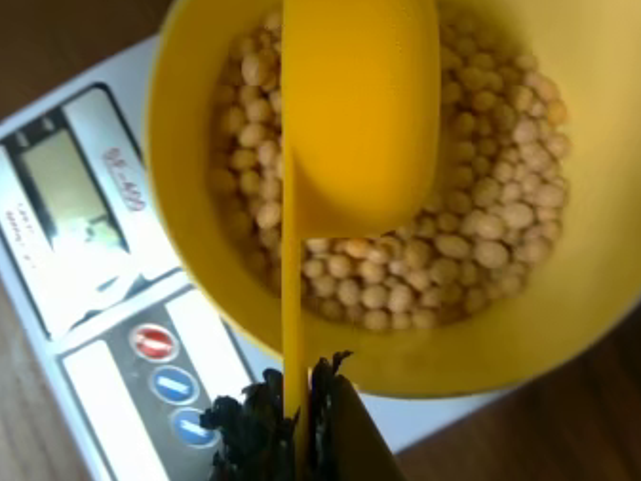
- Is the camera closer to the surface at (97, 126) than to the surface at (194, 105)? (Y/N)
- N
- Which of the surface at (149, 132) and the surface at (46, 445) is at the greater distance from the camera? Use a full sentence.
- Given the surface at (149, 132) and the surface at (46, 445), the farther one from the lens is the surface at (46, 445).
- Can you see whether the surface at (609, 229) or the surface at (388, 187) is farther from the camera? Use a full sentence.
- Checking the surface at (609, 229) against the surface at (388, 187), the farther from the camera turns out to be the surface at (609, 229).
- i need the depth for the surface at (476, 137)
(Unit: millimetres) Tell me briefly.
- The surface at (476, 137) is at a depth of 171 mm.
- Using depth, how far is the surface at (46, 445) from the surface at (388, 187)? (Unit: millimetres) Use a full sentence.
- From the surface at (46, 445) to the surface at (388, 187) it is 159 mm.
